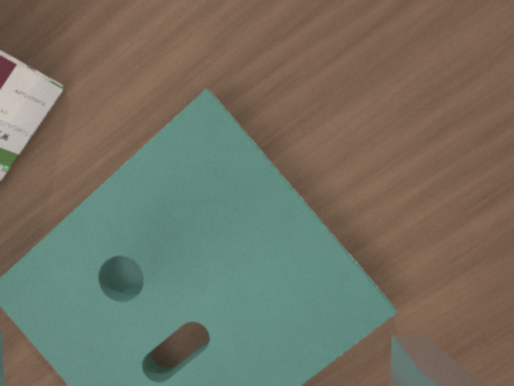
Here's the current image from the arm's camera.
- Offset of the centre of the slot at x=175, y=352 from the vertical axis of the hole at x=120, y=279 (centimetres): 3
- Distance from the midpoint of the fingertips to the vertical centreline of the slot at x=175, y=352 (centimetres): 2
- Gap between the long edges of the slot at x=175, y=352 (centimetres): 1
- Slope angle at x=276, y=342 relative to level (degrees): 0
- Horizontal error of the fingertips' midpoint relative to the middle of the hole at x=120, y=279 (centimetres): 4
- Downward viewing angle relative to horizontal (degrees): 83
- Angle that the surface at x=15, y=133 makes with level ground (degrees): 54
